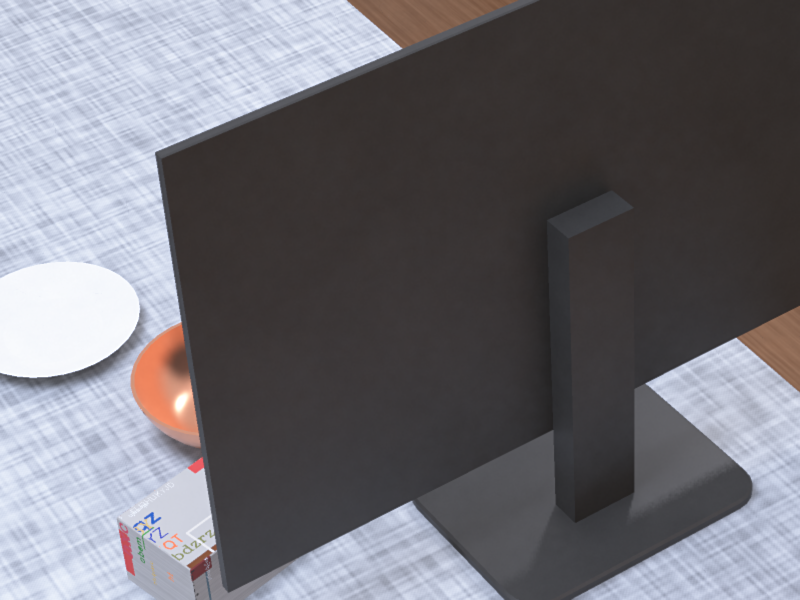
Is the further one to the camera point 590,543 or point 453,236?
point 590,543

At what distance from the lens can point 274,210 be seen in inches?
60.17

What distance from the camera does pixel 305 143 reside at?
1.513 meters

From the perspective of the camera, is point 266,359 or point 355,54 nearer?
point 266,359

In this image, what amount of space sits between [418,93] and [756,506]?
1.591 feet

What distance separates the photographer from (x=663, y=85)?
5.475 ft

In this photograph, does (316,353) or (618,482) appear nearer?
(316,353)

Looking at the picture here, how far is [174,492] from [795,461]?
0.473 meters

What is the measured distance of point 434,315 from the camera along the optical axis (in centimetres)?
166.1

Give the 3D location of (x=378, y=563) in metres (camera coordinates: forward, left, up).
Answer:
(1.822, 0.016, -0.195)

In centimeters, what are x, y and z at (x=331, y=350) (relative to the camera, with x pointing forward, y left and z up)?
(162.3, 4.5, -3.3)

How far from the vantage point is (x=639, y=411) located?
191.7 cm

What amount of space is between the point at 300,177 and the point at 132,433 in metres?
0.484

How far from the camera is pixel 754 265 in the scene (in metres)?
1.830

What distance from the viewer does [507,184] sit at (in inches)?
64.33

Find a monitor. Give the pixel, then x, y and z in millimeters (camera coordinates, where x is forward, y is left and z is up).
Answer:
(490, 284), at (1677, -62, 11)

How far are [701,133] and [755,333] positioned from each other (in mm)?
1475

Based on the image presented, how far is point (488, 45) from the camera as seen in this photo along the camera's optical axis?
155.7cm
